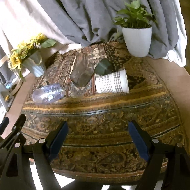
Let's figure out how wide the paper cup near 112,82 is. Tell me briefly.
I'd say 5.8cm.
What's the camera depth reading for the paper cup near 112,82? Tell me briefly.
Around 26.0cm.
